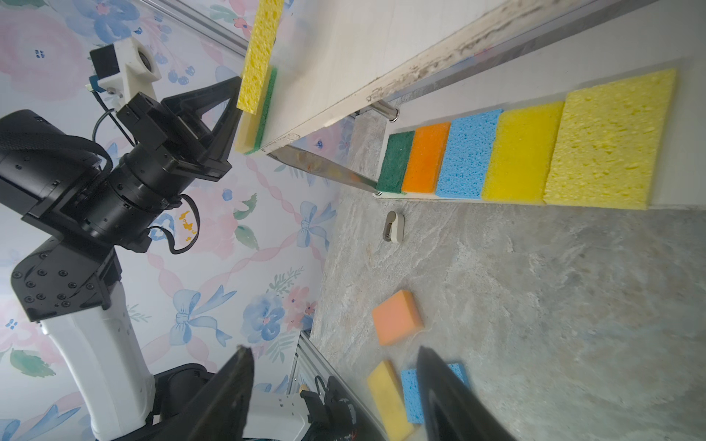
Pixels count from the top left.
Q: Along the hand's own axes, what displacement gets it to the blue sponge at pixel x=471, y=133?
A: It's 8.4 in right, 1.1 in up and 12.9 in forward in the gripper's frame.
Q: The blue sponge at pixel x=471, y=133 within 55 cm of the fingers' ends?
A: yes
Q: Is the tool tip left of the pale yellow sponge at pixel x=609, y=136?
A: yes
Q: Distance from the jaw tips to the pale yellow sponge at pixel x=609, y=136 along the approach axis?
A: Close to 7.7 in.
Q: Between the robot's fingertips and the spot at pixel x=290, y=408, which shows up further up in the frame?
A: In the frame, the robot's fingertips appear further up.
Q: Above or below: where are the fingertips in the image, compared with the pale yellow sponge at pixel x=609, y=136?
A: In the image, the fingertips are below the pale yellow sponge at pixel x=609, y=136.
